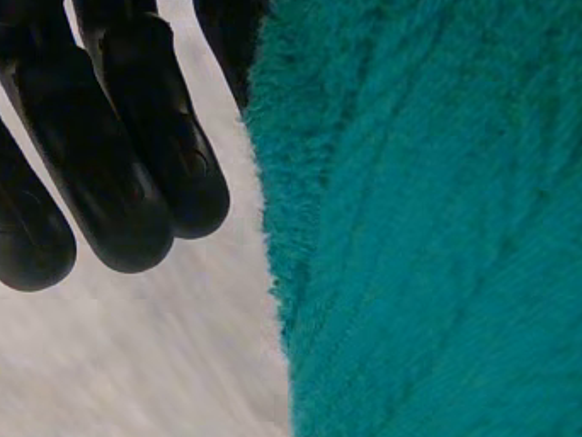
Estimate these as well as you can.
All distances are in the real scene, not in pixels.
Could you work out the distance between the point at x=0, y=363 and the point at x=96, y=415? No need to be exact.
102mm
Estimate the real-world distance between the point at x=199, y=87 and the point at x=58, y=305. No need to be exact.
265mm
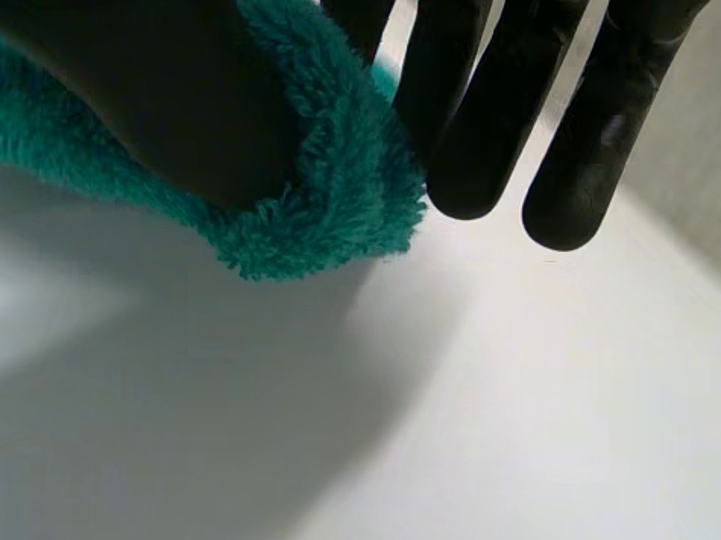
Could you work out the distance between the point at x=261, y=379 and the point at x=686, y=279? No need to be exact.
435mm
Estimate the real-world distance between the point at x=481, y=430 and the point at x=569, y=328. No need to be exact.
121mm
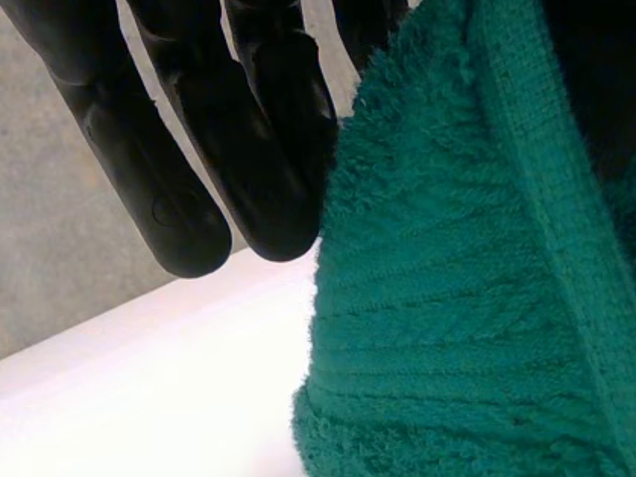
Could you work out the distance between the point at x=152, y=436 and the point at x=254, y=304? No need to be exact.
175mm
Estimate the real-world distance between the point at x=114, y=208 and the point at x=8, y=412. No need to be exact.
251mm
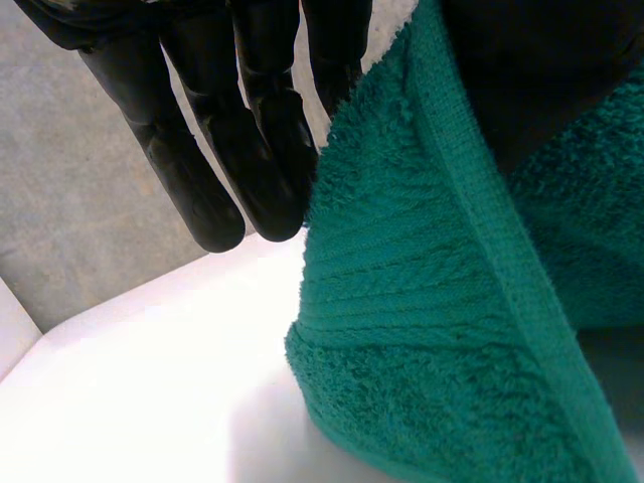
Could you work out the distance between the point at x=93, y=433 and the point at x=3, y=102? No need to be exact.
523mm
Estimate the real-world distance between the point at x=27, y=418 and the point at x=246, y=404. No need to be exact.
264mm
